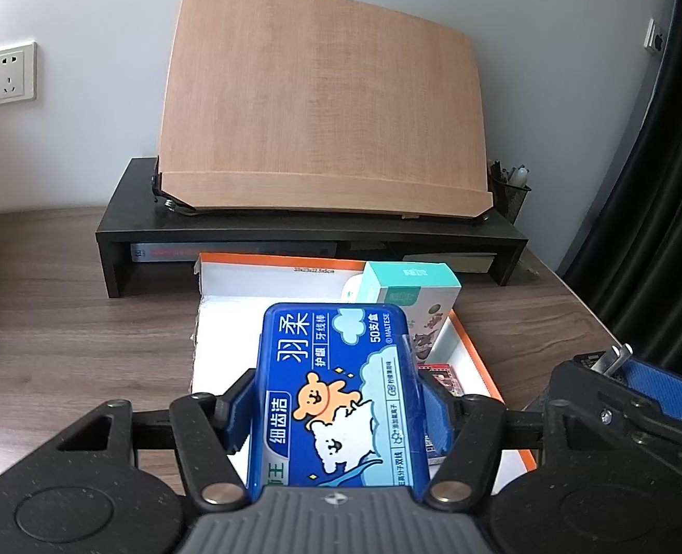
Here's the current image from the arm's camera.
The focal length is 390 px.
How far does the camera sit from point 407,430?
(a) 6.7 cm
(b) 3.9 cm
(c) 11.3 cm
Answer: c
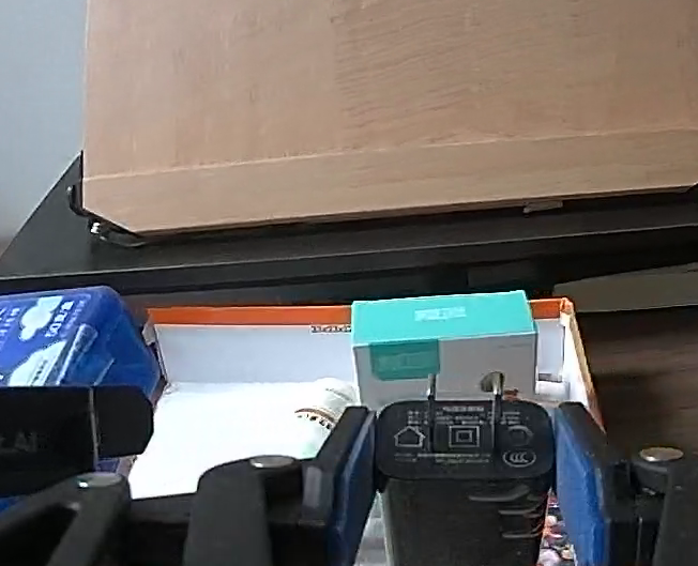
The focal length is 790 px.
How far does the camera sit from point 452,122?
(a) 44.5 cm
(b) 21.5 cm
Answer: a
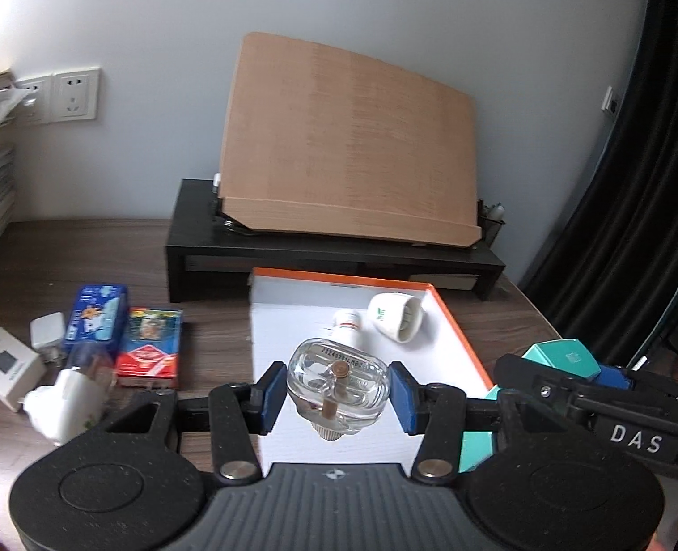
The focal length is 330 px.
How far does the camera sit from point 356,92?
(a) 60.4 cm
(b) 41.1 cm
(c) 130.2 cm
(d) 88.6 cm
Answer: b
